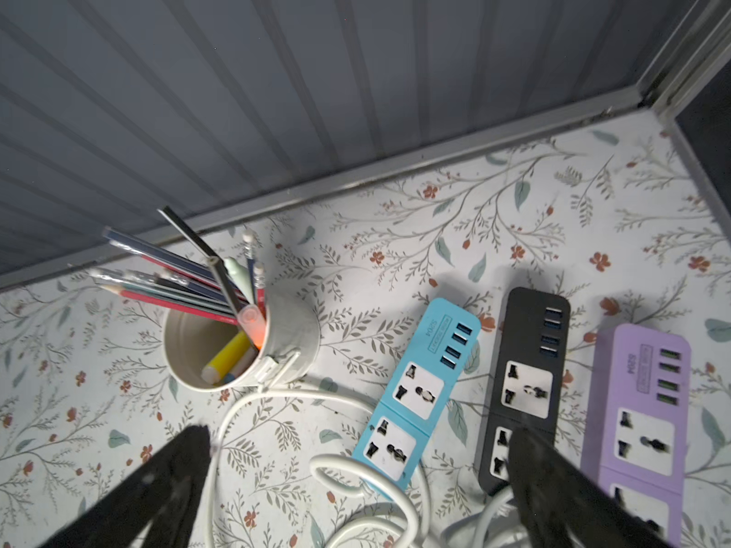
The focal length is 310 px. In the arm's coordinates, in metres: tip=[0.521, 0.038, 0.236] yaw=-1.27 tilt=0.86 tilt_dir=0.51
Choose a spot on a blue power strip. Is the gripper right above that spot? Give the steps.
Blue power strip: at (415, 398)
Going straight down, the gripper lands at: (411, 415)
Offset right in the image: about 0.004 m
Offset up in the image: about 0.012 m
Image right, in the arm's axes = (cos(yaw), sin(yaw)) = (cos(-1.27), sin(-1.27)) = (0.296, -0.955)
Image up, in the arm's axes = (-sin(yaw), cos(yaw)) = (0.955, 0.296)
Move = offset right * image right + offset up * image up = 0.004 * (0.296, -0.955) + 0.012 * (0.955, 0.296) = (0.013, 0.000) m
New position = tip + move = (0.521, 0.038) + (0.013, 0.000) = (0.534, 0.038) m
Distance to move = sqrt(0.013^2 + 0.000^2) = 0.013 m
Lined up (within 0.02 m)? 0.013 < 0.02, so yes
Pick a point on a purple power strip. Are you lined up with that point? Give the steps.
Purple power strip: at (643, 413)
Going straight down, the gripper lands at: (411, 415)
Offset right in the image: about 0.168 m
Offset up in the image: about 0.005 m
Image right, in the arm's axes = (cos(yaw), sin(yaw)) = (cos(-1.27), sin(-1.27)) = (0.296, -0.955)
Image up, in the arm's axes = (-sin(yaw), cos(yaw)) = (0.955, 0.296)
Move = offset right * image right + offset up * image up = 0.168 * (0.296, -0.955) + 0.005 * (0.955, 0.296) = (0.055, -0.159) m
New position = tip + move = (0.521, 0.038) + (0.055, -0.159) = (0.576, -0.121) m
Distance to move = sqrt(0.055^2 + (-0.159)^2) = 0.168 m
Lined up (within 0.02 m)? 0.168 >= 0.02, so no
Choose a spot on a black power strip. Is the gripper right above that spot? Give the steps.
Black power strip: at (526, 380)
Going straight down, the gripper lands at: (411, 415)
Offset right in the image: about 0.093 m
Offset up in the image: about 0.027 m
Image right, in the arm's axes = (cos(yaw), sin(yaw)) = (cos(-1.27), sin(-1.27)) = (0.296, -0.955)
Image up, in the arm's axes = (-sin(yaw), cos(yaw)) = (0.955, 0.296)
Move = offset right * image right + offset up * image up = 0.093 * (0.296, -0.955) + 0.027 * (0.955, 0.296) = (0.053, -0.081) m
New position = tip + move = (0.521, 0.038) + (0.053, -0.081) = (0.574, -0.043) m
Distance to move = sqrt(0.053^2 + (-0.081)^2) = 0.097 m
Lined up (within 0.02 m)? 0.097 >= 0.02, so no
